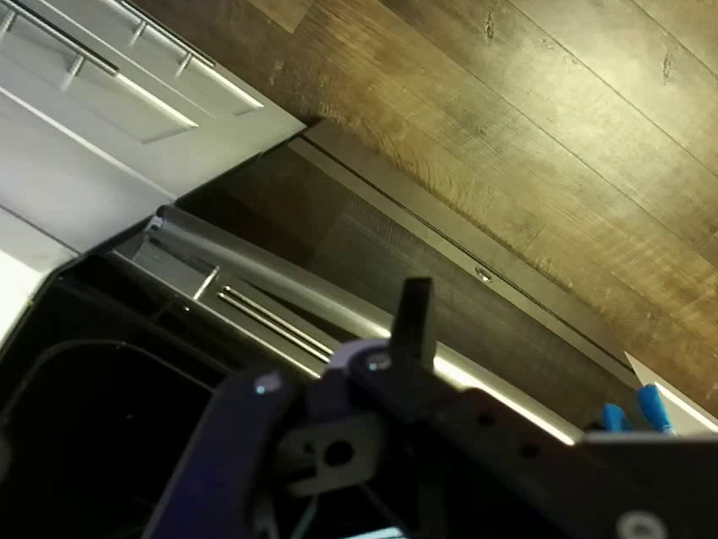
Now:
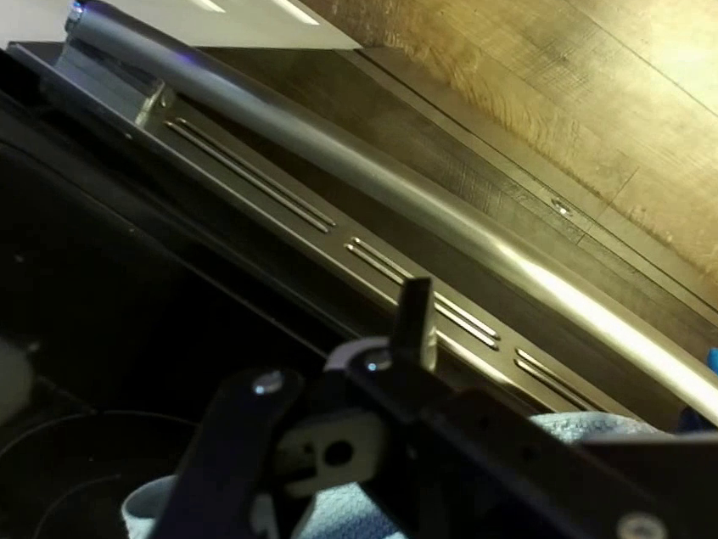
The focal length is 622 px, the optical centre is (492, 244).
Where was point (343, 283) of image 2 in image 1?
hidden
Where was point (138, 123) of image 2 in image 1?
[196, 298]
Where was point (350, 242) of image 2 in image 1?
hidden
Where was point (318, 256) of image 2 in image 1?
hidden
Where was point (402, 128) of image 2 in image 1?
[355, 225]
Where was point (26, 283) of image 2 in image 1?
[128, 431]
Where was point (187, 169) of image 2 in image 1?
[238, 332]
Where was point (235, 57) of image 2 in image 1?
[224, 187]
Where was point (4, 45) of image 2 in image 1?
[99, 248]
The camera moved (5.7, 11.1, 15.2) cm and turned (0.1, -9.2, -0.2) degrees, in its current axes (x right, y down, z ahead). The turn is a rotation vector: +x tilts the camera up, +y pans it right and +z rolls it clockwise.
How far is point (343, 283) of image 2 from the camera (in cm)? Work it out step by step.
Same point in image 1: hidden, so can't triangulate
Depth ≈ 35.9 cm
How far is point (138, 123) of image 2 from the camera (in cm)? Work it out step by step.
Same point in image 1: (196, 298)
Lens distortion: small
With the camera's turn undone = (196, 298) rotated by (-0.1, 9.2, 0.2) degrees = (311, 295)
Disparity in x = 311 - 138 = 173 px
Pixels from centre = 311 - 492 = -181 px
Depth = (focal length · move right - pixels from centre · move ahead) / disparity = (622 · 5.7 - (-181) · 15.2) / 173 = (3545.4 - (-2751.2)) / 173 = 6296.6 / 173 = 36.4 cm
